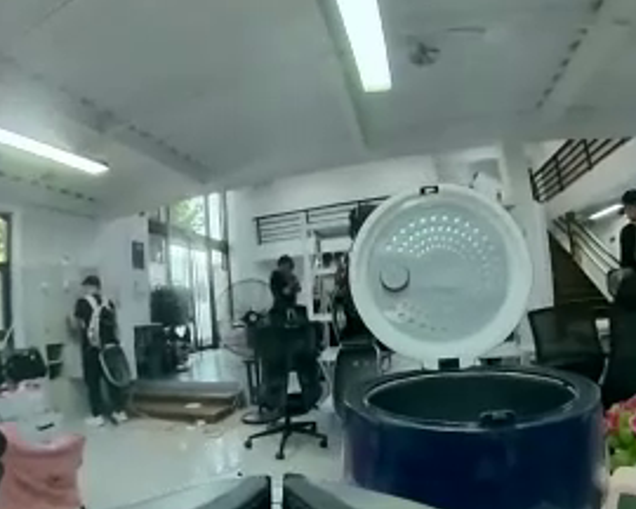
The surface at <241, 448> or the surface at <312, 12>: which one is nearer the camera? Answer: The surface at <312, 12>
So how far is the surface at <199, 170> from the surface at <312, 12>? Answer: Around 8.2 ft
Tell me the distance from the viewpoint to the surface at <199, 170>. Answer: Around 13.4 ft
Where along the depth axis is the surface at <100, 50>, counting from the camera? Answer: Around 6.6 ft
